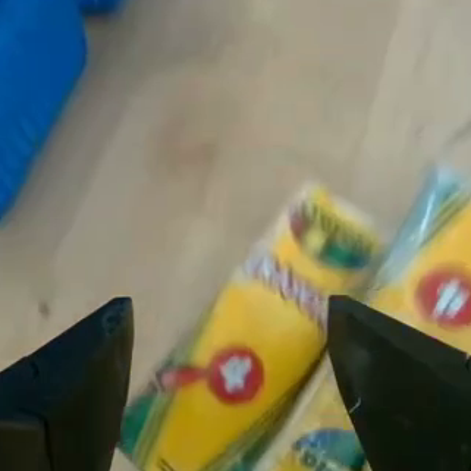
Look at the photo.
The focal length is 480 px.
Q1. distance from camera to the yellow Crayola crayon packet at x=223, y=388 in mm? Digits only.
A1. 126

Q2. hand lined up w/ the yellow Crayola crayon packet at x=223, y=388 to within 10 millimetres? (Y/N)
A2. N

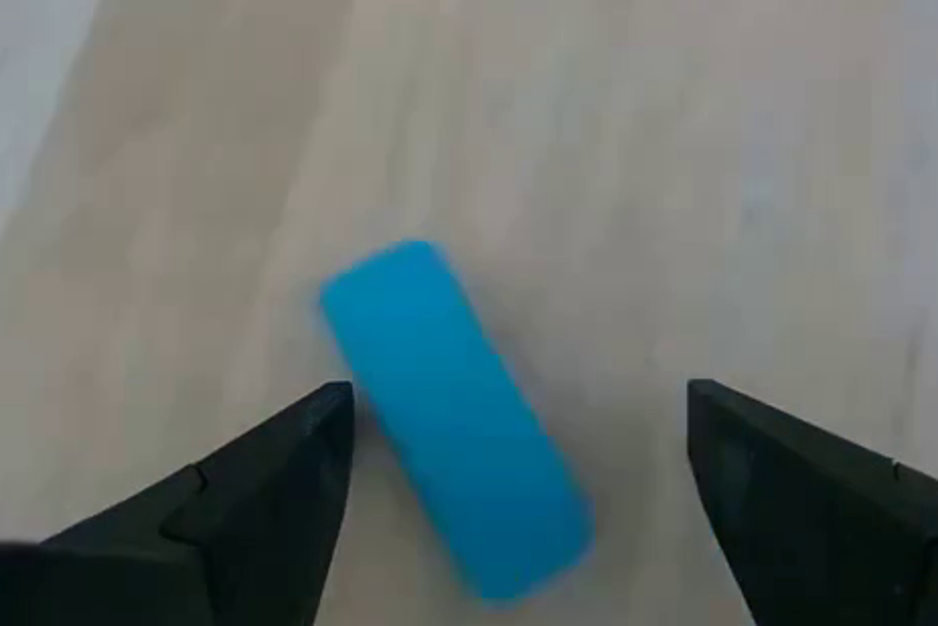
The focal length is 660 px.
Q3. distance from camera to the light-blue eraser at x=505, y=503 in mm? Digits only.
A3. 98

